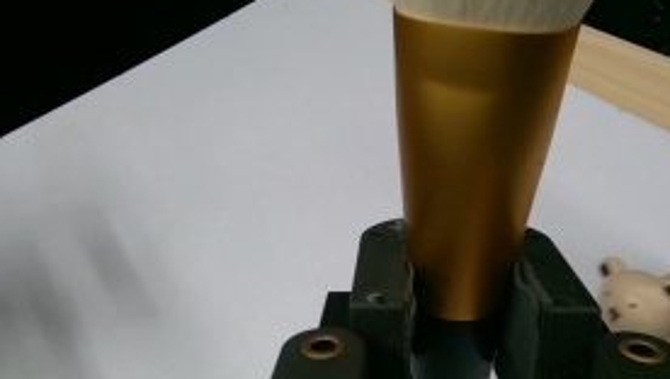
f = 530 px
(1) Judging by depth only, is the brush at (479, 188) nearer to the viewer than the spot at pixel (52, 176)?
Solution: yes
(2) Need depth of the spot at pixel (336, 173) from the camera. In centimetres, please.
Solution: 39.0 centimetres
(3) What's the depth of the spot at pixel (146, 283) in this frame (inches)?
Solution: 14.7 inches
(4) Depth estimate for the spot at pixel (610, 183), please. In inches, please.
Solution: 12.5 inches
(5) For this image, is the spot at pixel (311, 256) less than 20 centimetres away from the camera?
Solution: no
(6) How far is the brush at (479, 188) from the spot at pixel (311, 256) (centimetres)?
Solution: 28.3 centimetres
